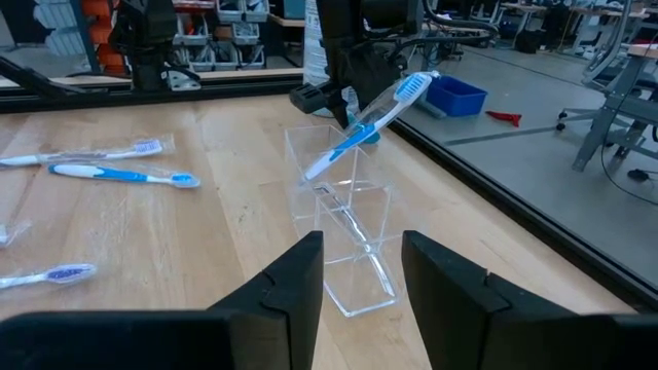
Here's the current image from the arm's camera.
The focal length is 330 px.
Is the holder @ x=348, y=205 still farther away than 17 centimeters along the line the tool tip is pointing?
yes
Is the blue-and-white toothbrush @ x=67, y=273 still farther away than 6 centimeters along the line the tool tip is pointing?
yes
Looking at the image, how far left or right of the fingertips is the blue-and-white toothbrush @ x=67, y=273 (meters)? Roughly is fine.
Roughly 0.22 meters left for the blue-and-white toothbrush @ x=67, y=273.
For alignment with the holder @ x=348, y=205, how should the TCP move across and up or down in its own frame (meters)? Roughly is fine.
In the end effector's frame, pointing the fingers straight at the holder @ x=348, y=205 calls for a shift of 0.01 meters right and 0.10 meters down.
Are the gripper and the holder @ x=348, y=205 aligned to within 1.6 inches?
no
